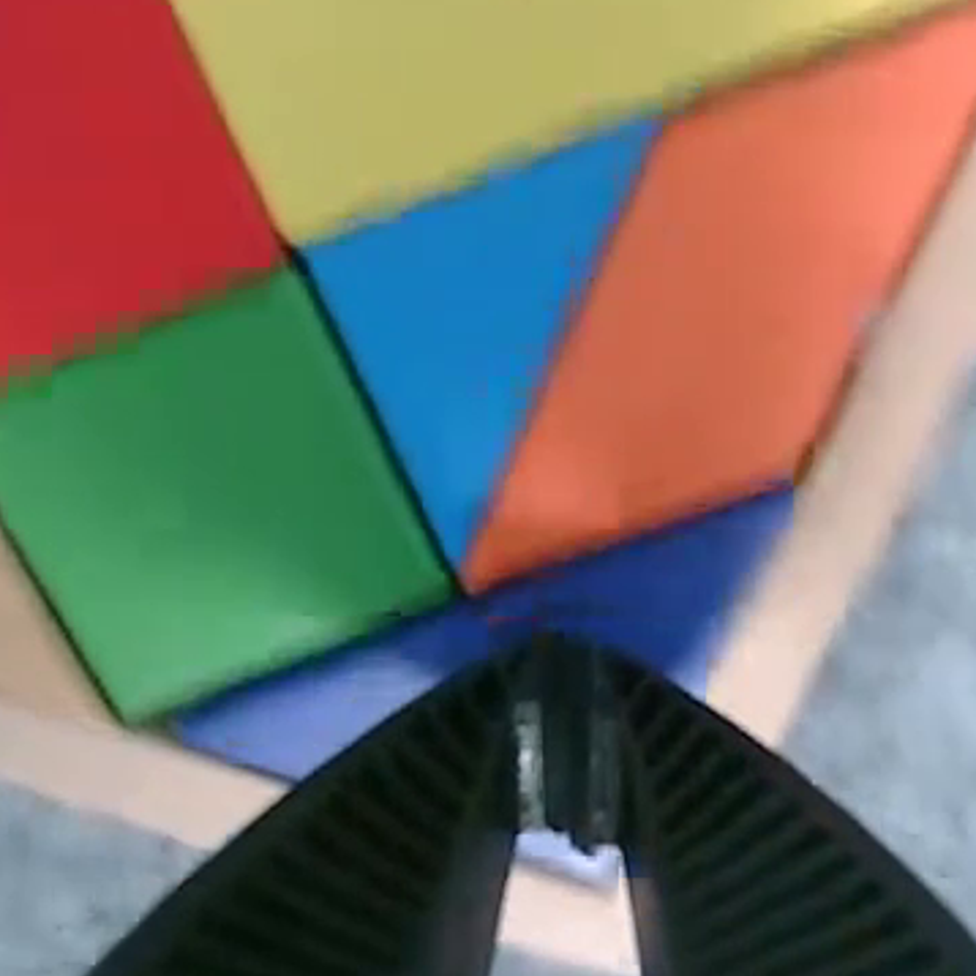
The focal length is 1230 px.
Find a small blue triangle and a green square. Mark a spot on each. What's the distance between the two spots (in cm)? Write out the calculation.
Small blue triangle: at (451, 293), depth ≈ 11.3 cm
Green square: at (197, 494), depth ≈ 11.5 cm
Gap across the image ≈ 3.0 cm
Depth gap = 11.5 - 11.3 = 0.2 cm
Total distance = √(gap across the image² + depth gap²) = √(3.0² + 0.2²) = 3.0 cm
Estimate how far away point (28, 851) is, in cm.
13.4
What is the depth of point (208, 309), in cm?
11.1
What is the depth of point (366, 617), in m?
0.120
